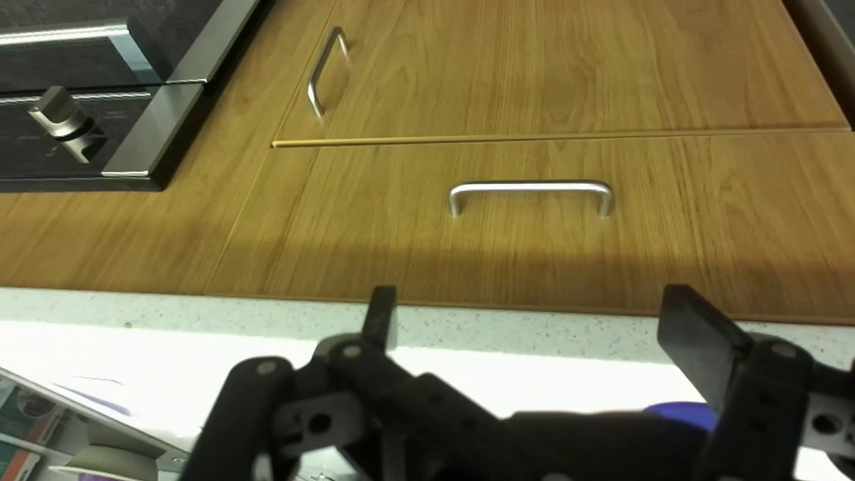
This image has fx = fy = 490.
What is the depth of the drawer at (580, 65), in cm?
40.9
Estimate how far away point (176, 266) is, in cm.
35.8
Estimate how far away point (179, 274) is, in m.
0.352
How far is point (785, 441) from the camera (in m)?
0.080
